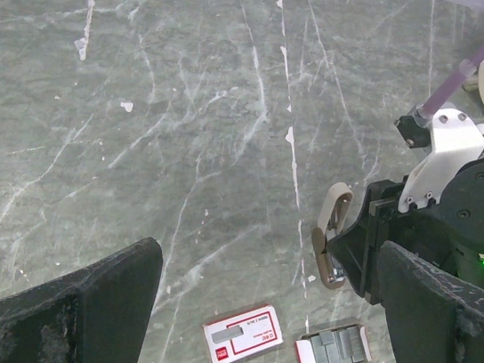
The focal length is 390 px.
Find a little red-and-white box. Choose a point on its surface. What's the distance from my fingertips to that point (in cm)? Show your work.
Where the fingertips would meet: pixel (267, 247), depth ≈ 14.9 cm
Little red-and-white box: pixel (246, 333), depth ≈ 35.1 cm
Forward = object depth - fingertip depth = 35.1 - 14.9 = 20.2 cm
Right of the fingertips ≈ -2.8 cm
Down from the fingertips ≈ 10.3 cm
Total distance = √(forward² + right² + down²) = √(20.2² + (-2.8)² + 10.3²) = 22.8 cm
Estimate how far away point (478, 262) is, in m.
0.18
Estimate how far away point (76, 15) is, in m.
0.40
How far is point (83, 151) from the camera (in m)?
0.36
